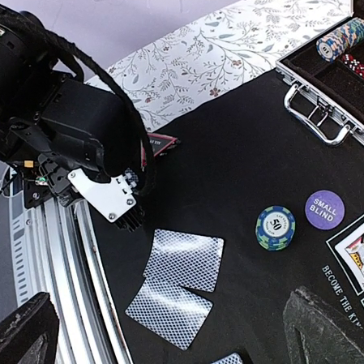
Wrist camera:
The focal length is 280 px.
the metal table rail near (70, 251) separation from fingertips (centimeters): 31
